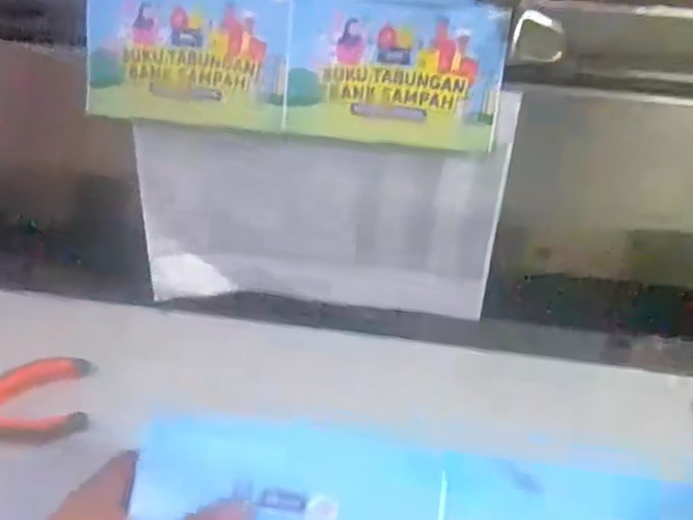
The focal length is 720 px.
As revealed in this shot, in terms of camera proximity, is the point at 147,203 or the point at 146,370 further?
the point at 147,203

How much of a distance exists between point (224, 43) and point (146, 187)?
13.6 cm

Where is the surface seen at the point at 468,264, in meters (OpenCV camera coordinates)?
(0.100, 0.004, 0.607)

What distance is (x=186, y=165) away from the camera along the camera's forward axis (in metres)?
0.575

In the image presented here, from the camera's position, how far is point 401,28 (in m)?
0.509

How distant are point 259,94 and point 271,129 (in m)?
0.027

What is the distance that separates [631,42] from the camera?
96.7cm

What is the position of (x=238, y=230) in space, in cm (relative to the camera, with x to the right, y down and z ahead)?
(-9.2, -2.6, 60.6)

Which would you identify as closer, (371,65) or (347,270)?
(371,65)

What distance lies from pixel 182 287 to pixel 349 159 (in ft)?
0.613

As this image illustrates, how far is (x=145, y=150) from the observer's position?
22.34 inches

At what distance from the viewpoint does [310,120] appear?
54.0cm

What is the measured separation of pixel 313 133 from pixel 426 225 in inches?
4.77

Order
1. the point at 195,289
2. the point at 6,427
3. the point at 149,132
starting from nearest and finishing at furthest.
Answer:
the point at 6,427
the point at 149,132
the point at 195,289

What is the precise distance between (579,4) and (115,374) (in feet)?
2.599

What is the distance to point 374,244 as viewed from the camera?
60.8 cm

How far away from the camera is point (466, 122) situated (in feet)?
1.741

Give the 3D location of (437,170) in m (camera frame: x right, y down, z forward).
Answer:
(0.069, -0.070, 0.560)

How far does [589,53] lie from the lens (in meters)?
1.009

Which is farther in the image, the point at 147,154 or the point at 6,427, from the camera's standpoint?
the point at 147,154

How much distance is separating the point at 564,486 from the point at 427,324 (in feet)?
0.935

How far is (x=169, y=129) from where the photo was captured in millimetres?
557

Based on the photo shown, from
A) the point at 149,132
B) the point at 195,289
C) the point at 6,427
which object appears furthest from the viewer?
the point at 195,289
